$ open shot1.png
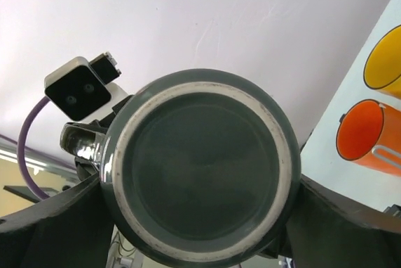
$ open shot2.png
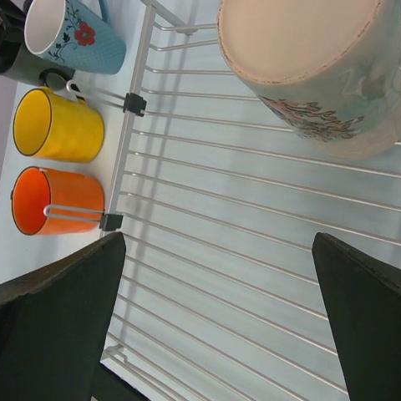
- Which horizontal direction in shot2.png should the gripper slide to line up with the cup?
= left
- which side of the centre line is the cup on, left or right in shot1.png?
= right
